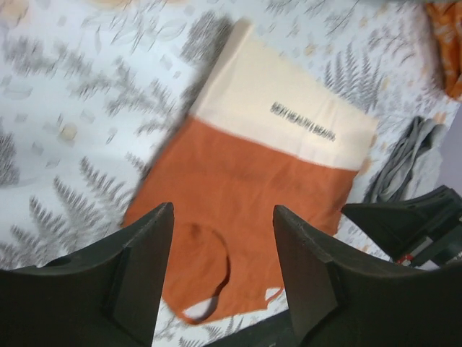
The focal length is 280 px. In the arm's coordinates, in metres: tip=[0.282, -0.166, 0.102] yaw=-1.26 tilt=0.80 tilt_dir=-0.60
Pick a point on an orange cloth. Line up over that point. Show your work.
Orange cloth: pixel (445, 28)
Spot straight below the gripper: (152, 164)
Gap right in the picture ≈ 0.408 m
Gap up in the picture ≈ 0.104 m
Picture right, in the arm's axes = (cos(yaw), sin(yaw)) = (cos(-1.26), sin(-1.26)) = (0.306, -0.952)
Picture up, in the arm's axes = (-sin(yaw), cos(yaw)) = (0.952, 0.306)
Move = gap right × picture right + gap up × picture up = 0.408 × (0.306, -0.952) + 0.104 × (0.952, 0.306) = (0.224, -0.357) m
Goal = tip + move = (0.282, -0.166) + (0.224, -0.357) = (0.506, -0.523) m
Distance to move = √(0.224² + (-0.357)²) = 0.421 m
Lined up to begin with (within 0.02 m)? 0.421 ≥ 0.02, so no
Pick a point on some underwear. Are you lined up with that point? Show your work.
Underwear: pixel (267, 139)
Spot straight below the gripper: (152, 164)
Gap right in the picture ≈ 0.119 m
Gap up in the picture ≈ -0.002 m
Picture right, in the arm's axes = (cos(yaw), sin(yaw)) = (cos(-1.26), sin(-1.26)) = (0.306, -0.952)
Picture up, in the arm's axes = (-sin(yaw), cos(yaw)) = (0.952, 0.306)
Move = gap right × picture right + gap up × picture up = 0.119 × (0.306, -0.952) + (-0.002) × (0.952, 0.306) = (0.035, -0.114) m
Goal = tip + move = (0.282, -0.166) + (0.035, -0.114) = (0.317, -0.280) m
Distance to move = √(0.035² + (-0.114)²) = 0.119 m
Lined up (within 0.02 m)? 0.119 ≥ 0.02, so no
